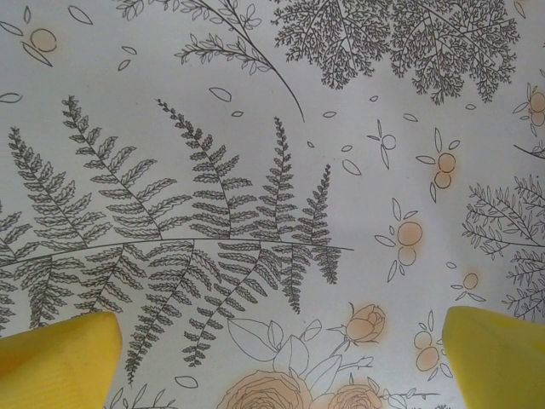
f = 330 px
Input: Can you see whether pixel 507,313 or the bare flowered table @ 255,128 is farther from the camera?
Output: Pixel 507,313 is farther.
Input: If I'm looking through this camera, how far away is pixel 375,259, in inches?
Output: About 5.7 inches.
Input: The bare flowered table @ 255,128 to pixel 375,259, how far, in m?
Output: It's about 0.076 meters.
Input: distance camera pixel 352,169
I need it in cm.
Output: Maybe 13.9 centimeters.
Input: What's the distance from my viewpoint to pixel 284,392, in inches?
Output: Maybe 5.4 inches.
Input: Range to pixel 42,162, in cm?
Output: Roughly 10.9 centimeters from the viewpoint.
